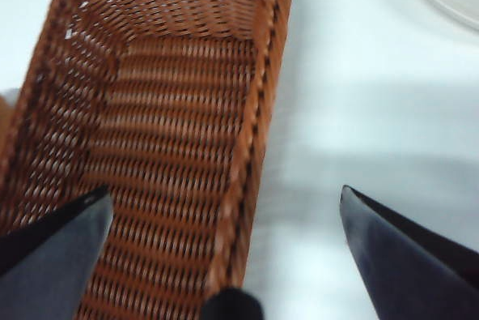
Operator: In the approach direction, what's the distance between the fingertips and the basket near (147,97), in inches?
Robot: Around 7.2 in
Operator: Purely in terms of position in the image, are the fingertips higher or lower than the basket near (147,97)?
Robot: Lower
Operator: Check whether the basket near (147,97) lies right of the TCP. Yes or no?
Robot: No
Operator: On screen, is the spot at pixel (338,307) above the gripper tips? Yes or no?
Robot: No
